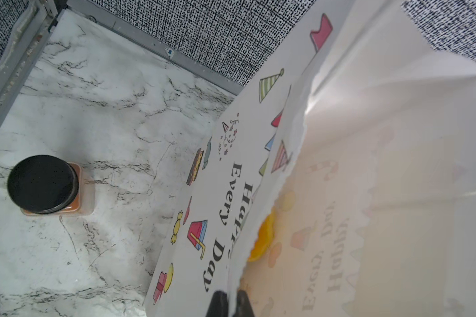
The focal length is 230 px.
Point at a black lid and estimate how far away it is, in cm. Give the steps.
Position in the image: (43, 179)
Edge pixels: (43, 155), (43, 213)
Apparent size = 213 - 155 = 58 px
Actual size ≈ 4.2 cm
Distance from the camera = focal length * actual size / apparent size = 230 * 4.2 / 58 = 16.7 cm
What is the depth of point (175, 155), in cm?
32.2
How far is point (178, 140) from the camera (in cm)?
32.7
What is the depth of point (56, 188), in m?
0.17
